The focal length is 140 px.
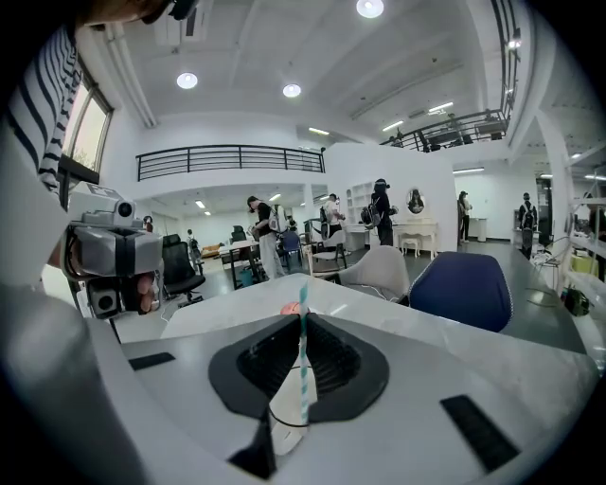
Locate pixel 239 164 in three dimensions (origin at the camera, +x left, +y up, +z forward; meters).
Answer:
(1.966, 2.366, 3.720)

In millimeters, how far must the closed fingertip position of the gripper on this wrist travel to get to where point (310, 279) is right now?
607

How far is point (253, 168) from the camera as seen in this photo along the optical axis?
386.1cm

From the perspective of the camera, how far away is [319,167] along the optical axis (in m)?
4.911

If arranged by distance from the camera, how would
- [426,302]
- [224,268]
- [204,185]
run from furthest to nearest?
[224,268], [204,185], [426,302]

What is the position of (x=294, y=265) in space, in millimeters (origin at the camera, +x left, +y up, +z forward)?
(271, -554, 3505)

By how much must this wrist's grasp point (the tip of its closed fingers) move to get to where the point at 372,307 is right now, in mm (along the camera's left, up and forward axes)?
(-219, -147, 293)

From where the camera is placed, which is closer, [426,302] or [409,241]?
[426,302]

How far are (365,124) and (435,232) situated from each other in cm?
603.3

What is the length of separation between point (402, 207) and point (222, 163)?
16.356 feet

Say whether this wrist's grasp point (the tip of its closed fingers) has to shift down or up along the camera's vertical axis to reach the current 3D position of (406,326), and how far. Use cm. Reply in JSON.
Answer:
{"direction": "down", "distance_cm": 15.6}

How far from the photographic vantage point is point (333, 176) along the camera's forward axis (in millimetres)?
4605

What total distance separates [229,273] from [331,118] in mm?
6545

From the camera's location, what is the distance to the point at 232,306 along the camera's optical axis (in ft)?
1.618

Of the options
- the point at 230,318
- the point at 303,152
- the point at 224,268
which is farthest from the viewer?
the point at 303,152

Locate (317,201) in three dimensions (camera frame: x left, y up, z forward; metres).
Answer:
(-0.487, 1.608, 5.291)

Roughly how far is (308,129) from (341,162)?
1.956 m

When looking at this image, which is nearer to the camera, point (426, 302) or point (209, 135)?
point (426, 302)

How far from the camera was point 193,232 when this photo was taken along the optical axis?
188.93 inches

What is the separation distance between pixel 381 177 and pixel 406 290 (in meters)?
3.639

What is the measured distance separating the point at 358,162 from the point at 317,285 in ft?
14.076

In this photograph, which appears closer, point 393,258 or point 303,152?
point 393,258

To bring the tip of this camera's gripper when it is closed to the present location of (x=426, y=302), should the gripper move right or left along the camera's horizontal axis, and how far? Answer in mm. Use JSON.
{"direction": "right", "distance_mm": 529}

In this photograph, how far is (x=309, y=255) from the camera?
171.0 centimetres

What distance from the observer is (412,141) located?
11.195 ft

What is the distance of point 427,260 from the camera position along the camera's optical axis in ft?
7.978

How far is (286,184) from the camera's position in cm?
446.0
